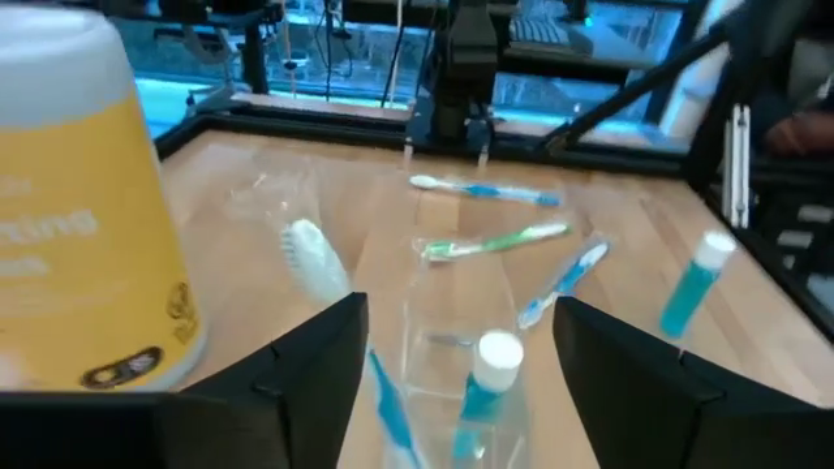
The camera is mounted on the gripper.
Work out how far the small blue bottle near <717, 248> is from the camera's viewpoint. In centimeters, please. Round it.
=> Depth: 31 cm.
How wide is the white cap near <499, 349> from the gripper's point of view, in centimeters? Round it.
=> Around 2 cm, I'd say.
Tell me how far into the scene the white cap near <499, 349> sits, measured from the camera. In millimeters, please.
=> 210 mm or so.
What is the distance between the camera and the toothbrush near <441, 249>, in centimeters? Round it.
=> 43 cm or so.
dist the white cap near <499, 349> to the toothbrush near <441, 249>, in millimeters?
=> 226 mm or so.
